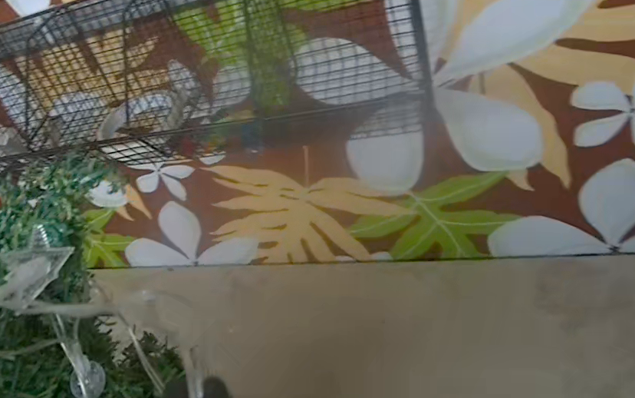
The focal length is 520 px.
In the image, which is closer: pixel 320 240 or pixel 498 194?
pixel 498 194

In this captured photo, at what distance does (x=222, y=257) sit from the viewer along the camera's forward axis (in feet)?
2.466

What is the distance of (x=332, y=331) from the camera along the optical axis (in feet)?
2.094

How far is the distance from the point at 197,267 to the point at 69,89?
30.2 centimetres

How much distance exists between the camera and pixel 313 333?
0.641 metres

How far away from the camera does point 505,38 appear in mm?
510

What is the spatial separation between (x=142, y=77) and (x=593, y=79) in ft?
1.462

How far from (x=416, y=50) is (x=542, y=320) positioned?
280 millimetres

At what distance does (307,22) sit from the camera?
51.0 cm

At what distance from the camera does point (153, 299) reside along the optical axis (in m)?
0.728

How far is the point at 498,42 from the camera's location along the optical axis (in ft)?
1.683

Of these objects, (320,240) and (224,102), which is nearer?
(224,102)

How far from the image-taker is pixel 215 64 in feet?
1.799

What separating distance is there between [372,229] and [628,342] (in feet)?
0.816

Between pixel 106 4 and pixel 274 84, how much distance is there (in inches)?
7.73

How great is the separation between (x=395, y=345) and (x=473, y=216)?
162mm

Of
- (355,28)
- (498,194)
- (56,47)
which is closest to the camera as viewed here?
(355,28)

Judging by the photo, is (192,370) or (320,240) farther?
(320,240)

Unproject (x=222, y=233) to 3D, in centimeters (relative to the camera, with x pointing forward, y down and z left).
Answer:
(72.8, 4.3, 13.5)

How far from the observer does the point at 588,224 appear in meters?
0.639

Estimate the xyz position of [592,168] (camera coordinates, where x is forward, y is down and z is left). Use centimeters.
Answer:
(59.5, -3.5, -26.0)

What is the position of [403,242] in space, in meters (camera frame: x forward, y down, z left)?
(0.691, 0.044, -0.095)

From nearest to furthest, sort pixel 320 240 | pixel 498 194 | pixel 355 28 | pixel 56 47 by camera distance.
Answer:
pixel 355 28 → pixel 56 47 → pixel 498 194 → pixel 320 240
